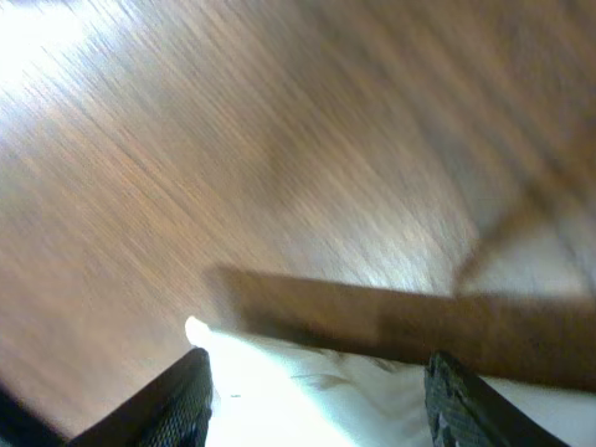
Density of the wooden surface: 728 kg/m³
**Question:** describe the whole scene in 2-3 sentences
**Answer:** A close, blurry view of a brown wood-grain surface with a bright glare in the top left corner. A bright white object lies along the bottom, casting a dark shadow on the wood. Two black gripper fingertips with ridged edges poke in from the bottom of the frame.

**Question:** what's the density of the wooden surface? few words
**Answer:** 728 kg/m³

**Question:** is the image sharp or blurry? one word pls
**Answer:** Blurry

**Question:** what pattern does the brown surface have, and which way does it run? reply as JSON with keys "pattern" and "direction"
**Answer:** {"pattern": "wood grain streaks", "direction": "diagonal, upper left to lower right"}

**Question:** how far away is the point at <333, 374> from the surface at <319, 66>
I need it in centimeters. Format: JSON
**Answer:** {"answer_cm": 9.0}

